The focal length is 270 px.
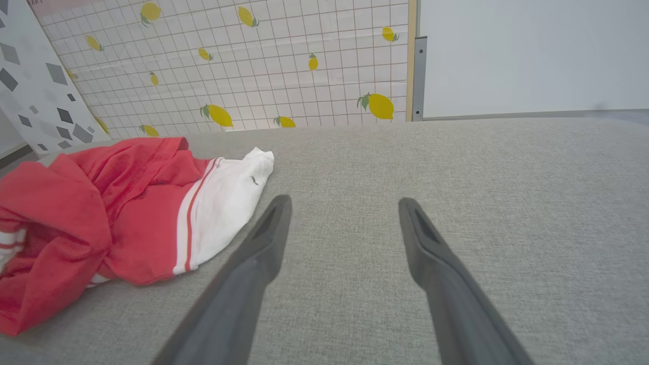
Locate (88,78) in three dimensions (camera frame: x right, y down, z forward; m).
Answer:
(-0.894, -0.396, 1.036)

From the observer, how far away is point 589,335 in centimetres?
14.3

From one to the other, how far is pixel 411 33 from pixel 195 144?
0.654 meters

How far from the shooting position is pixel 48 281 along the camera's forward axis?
18.9cm

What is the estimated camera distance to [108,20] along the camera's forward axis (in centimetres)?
88.8

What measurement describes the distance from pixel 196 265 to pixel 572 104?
128.1cm

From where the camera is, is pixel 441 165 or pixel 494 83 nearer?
pixel 441 165

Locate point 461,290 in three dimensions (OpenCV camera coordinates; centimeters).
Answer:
(3.4, 2.7, 6.7)

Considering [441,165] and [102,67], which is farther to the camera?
[102,67]

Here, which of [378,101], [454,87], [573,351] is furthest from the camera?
[454,87]

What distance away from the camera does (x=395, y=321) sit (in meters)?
0.167

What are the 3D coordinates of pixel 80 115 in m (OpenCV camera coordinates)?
(-1.027, -0.282, 1.155)

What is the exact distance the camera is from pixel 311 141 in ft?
1.256

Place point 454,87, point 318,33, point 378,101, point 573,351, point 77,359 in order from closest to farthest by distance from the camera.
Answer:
point 573,351 < point 77,359 < point 318,33 < point 378,101 < point 454,87

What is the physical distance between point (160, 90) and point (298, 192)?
994 millimetres

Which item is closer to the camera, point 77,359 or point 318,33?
point 77,359

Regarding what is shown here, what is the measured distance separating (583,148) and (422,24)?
2.536 ft

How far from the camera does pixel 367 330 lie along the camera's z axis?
16.6 cm

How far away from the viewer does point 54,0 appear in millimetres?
878

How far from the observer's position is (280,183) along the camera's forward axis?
0.299m

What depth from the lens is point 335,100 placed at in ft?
2.966

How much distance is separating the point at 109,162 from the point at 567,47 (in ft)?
4.049

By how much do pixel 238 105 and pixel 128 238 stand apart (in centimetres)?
83.6
